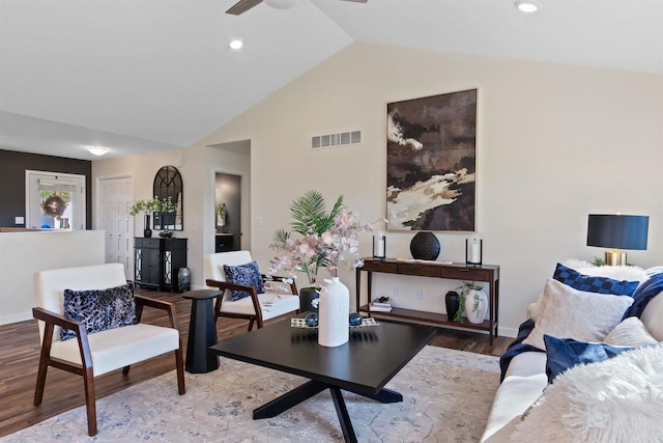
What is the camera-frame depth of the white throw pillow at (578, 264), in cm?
326.8
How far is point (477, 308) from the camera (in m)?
3.953
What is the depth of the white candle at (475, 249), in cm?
404.7
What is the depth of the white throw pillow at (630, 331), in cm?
171.4
